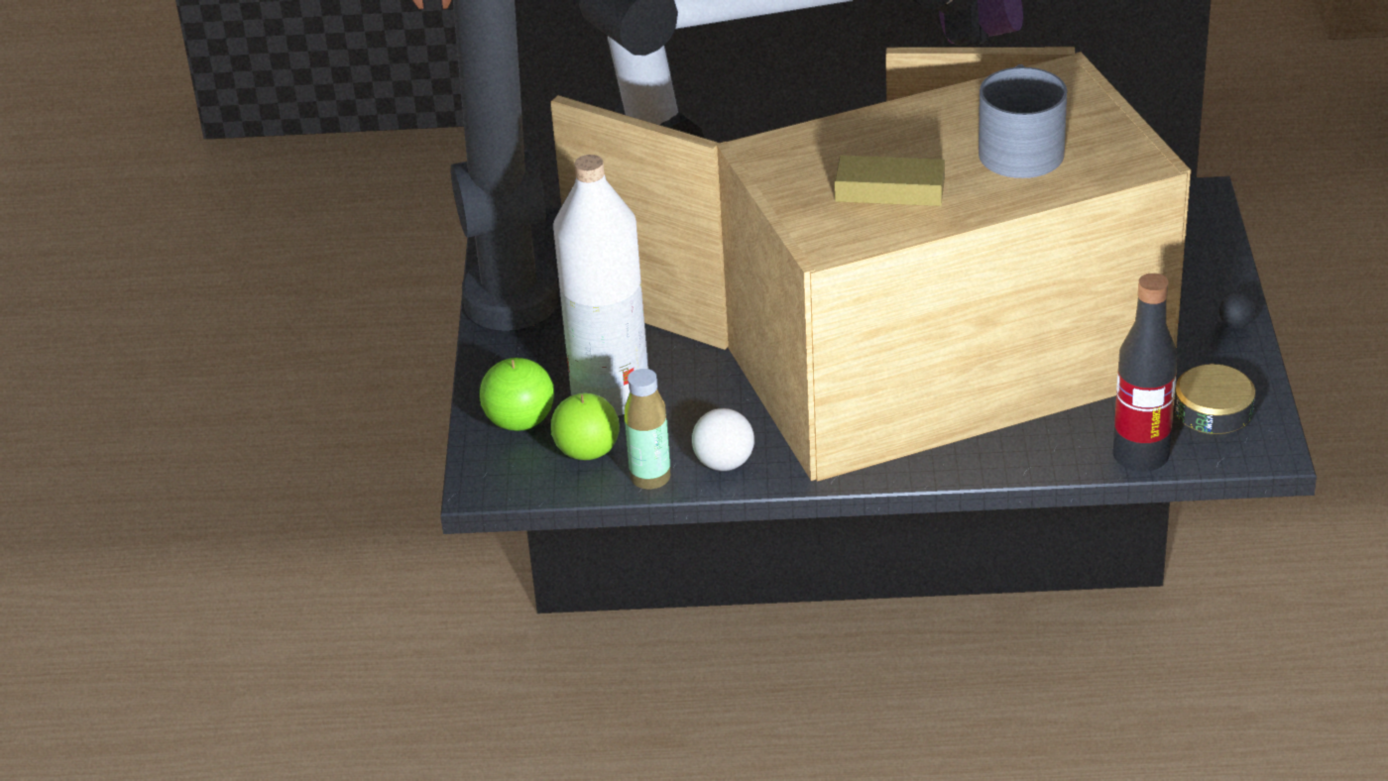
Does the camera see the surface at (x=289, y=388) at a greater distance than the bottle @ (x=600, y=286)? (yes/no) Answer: Yes.
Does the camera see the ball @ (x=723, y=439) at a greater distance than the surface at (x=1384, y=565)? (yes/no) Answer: No.
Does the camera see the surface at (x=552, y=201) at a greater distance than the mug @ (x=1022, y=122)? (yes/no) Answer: Yes.
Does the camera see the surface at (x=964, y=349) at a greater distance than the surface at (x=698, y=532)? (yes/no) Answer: No.
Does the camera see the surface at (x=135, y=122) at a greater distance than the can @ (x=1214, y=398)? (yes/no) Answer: Yes.
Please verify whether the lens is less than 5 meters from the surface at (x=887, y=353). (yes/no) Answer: Yes.
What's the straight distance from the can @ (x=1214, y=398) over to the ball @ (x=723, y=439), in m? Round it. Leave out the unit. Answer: 0.5
